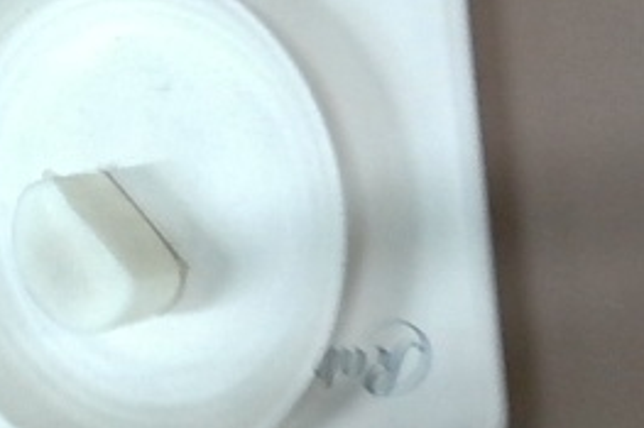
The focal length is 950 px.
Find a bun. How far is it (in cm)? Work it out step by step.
Pixel: (101, 250)
Opposite edges: (32, 185), (139, 318)
Apparent span = sqrt((139 - 32)^2 + (318 - 185)^2) = 171 px
Actual span ≈ 6.2 cm
Depth = focal length * actual span / apparent span = 950 * 6.2 / 171 = 34.4 cm
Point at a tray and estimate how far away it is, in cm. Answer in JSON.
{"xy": [424, 11], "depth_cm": 32.3}
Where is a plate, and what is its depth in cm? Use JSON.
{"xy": [236, 84], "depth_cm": 35.1}
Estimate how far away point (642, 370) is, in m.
0.315
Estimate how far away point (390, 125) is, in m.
0.331
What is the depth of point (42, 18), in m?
0.374
